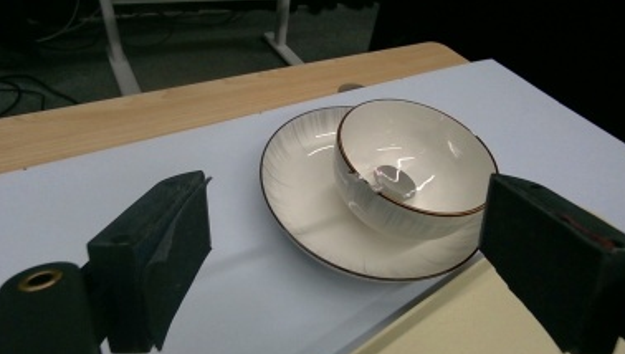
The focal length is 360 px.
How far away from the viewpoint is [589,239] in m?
0.067

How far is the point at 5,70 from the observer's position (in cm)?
133.6

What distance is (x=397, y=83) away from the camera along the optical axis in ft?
1.469

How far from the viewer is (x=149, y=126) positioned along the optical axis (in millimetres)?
355

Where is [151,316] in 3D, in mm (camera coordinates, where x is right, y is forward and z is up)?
(-30, 67, -26)

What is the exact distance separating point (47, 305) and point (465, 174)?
0.267 meters

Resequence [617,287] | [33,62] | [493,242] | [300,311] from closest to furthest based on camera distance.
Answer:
[617,287]
[493,242]
[300,311]
[33,62]

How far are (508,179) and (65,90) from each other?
160.1 cm

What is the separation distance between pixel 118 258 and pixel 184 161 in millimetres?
255

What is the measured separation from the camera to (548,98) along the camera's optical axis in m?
0.489

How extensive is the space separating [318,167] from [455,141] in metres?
0.113

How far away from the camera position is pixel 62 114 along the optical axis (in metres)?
0.345

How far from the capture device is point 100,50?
1538 mm

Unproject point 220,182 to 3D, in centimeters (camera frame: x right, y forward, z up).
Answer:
(-7.5, 29.4, -0.5)

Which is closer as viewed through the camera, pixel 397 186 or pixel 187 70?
pixel 397 186

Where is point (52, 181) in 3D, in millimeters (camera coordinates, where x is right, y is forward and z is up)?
(-196, 267, -3)

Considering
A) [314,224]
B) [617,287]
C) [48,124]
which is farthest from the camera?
[48,124]

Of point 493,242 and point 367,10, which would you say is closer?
point 493,242

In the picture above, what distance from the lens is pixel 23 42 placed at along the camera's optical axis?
48.53 inches

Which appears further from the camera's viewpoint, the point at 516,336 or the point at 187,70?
the point at 187,70

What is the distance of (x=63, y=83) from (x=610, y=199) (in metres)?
1.632

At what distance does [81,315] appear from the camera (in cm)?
5.1

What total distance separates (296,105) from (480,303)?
25.2cm
